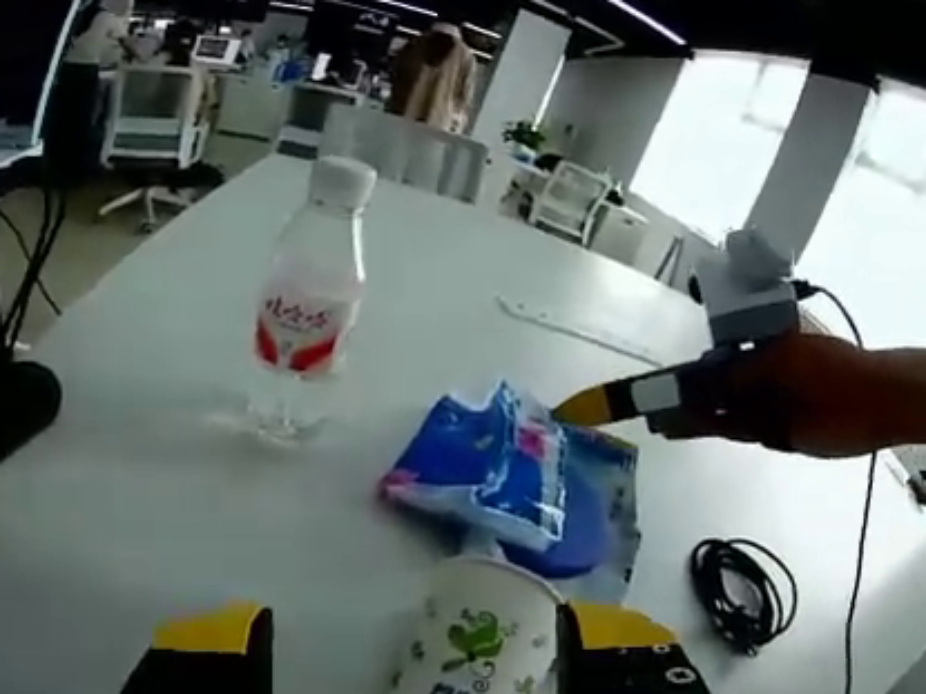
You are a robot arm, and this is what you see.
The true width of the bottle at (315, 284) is 0.050 m.
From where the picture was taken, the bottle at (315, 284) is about 0.223 m away.
